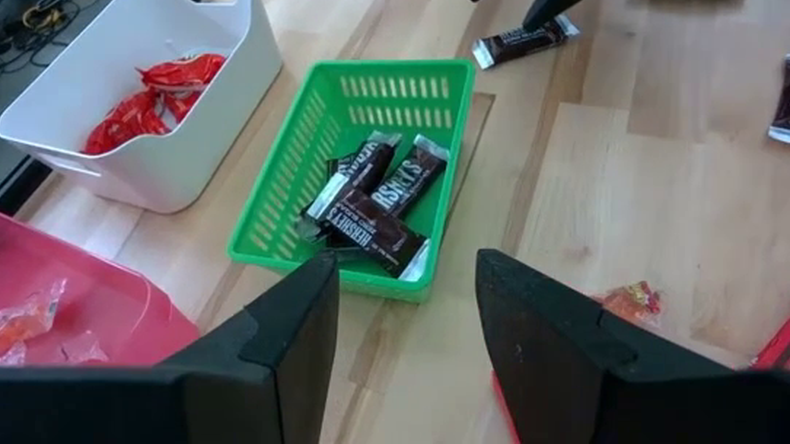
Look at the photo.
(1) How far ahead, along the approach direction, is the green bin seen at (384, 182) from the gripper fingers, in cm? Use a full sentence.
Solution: For the fingertips to be even with the green bin seen at (384, 182), the arm must advance 19.1 cm.
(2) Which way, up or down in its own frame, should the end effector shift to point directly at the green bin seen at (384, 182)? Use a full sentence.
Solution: In the gripper's own frame, pointing straight at the green bin seen at (384, 182) requires the gripper to move down.
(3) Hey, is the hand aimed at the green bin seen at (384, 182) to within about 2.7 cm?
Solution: no
